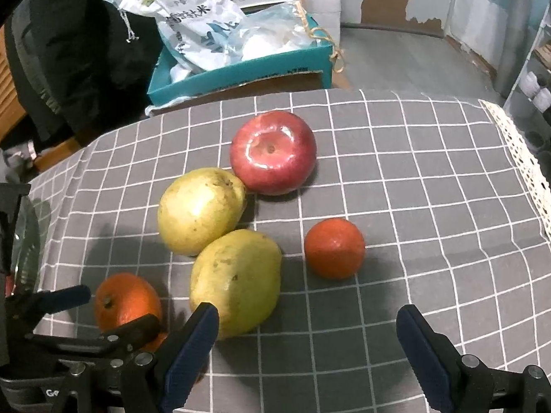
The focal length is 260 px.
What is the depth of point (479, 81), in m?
0.922
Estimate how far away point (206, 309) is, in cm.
10.1
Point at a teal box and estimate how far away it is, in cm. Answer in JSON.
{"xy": [235, 75], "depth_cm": 37.4}
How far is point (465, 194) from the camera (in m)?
0.221
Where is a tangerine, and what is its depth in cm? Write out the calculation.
Pixel: (335, 254)
Endpoints: (334, 217), (334, 279)
Apparent size = 279 - 217 = 62 px
Physical size ~ 4.4 cm
Distance from the camera = focal length * physical size / apparent size = 260 * 4.4 / 62 = 18.5 cm
